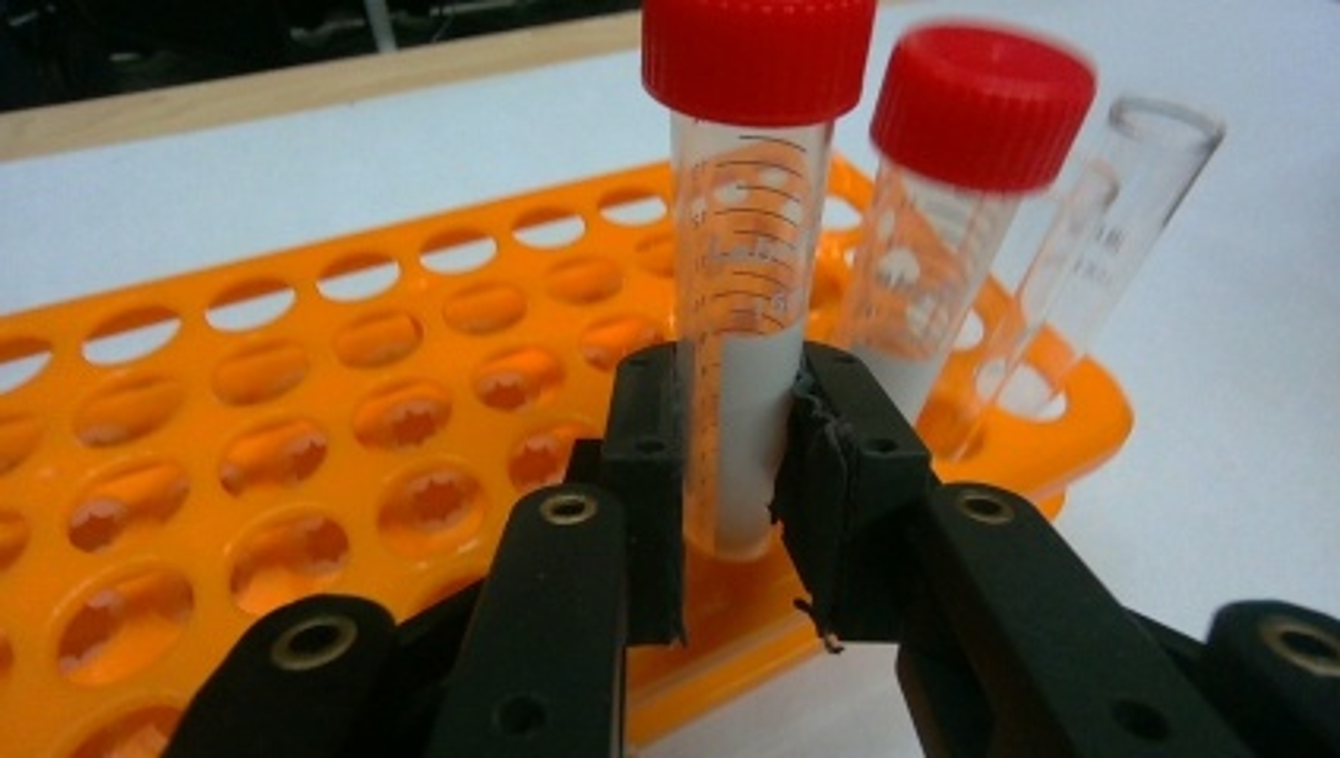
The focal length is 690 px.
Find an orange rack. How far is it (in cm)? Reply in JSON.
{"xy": [292, 415], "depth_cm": 12.9}
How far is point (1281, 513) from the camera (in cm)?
17.7
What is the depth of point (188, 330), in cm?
14.2
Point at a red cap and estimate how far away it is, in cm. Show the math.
Position in the image: (987, 90)
Opposite edges: (887, 81), (1076, 132)
Span in the image = sqrt((1076 - 887)^2 + (132 - 81)^2) = 196 px
True span ≈ 1.9 cm
Depth = focal length * true span / span in the image = 690 * 1.9 / 196 = 6.7 cm
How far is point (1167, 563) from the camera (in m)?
0.166
